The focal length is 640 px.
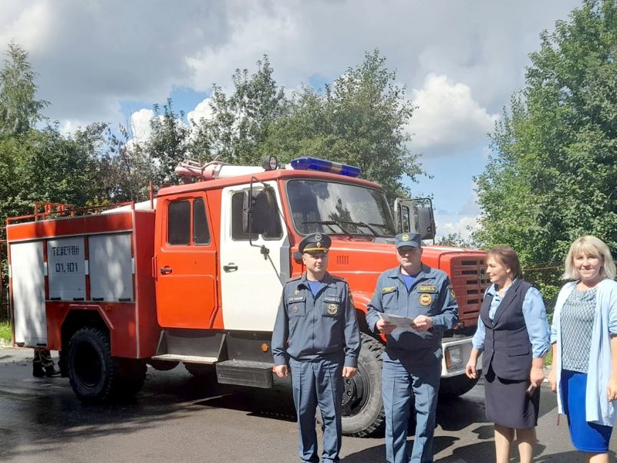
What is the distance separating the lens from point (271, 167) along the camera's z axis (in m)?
6.84

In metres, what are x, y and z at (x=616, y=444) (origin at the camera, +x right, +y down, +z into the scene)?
(2.63, 1.82, 5.47)

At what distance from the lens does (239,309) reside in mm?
6722

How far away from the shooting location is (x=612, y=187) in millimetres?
15111

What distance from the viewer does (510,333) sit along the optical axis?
412 centimetres

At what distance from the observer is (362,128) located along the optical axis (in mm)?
27448

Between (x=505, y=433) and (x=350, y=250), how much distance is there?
7.94 ft

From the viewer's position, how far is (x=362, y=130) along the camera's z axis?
27.4 m

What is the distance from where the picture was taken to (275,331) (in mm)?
4815

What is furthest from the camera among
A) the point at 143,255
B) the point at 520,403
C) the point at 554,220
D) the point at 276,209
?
the point at 554,220

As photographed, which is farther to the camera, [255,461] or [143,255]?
[143,255]

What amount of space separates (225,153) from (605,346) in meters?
28.2

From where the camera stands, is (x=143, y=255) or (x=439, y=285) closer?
(x=439, y=285)

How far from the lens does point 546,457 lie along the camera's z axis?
202 inches

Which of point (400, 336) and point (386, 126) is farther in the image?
point (386, 126)

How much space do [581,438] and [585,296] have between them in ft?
2.63

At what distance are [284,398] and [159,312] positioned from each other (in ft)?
6.40

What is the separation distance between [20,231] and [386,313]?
21.7 ft

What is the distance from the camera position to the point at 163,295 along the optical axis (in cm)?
743

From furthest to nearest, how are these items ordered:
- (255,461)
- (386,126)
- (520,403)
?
(386,126) → (255,461) → (520,403)

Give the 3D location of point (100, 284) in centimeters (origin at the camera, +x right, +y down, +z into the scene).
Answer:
(-258, 66, 801)

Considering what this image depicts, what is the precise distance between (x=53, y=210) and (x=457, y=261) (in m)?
6.67

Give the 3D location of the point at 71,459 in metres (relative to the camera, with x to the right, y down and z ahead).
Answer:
(-2.07, 1.99, 5.63)
